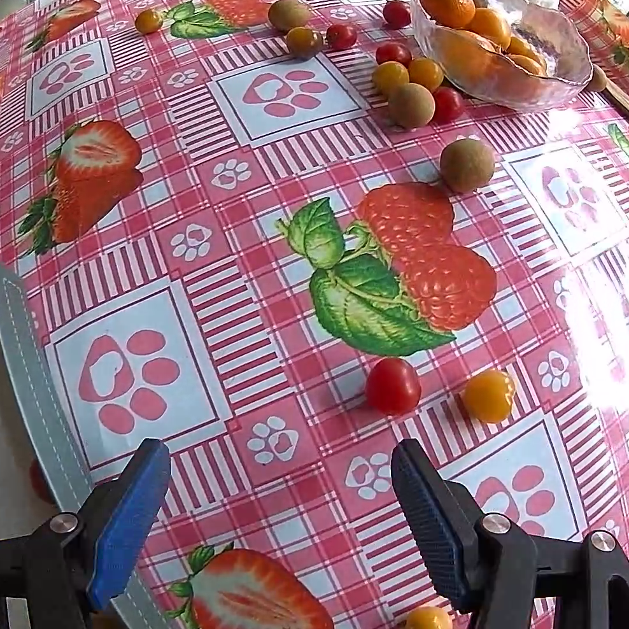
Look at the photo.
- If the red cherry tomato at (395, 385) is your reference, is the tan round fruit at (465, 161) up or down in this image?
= up
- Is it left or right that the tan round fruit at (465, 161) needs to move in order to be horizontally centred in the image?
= left
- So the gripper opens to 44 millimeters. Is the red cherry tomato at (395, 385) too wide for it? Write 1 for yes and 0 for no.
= 0
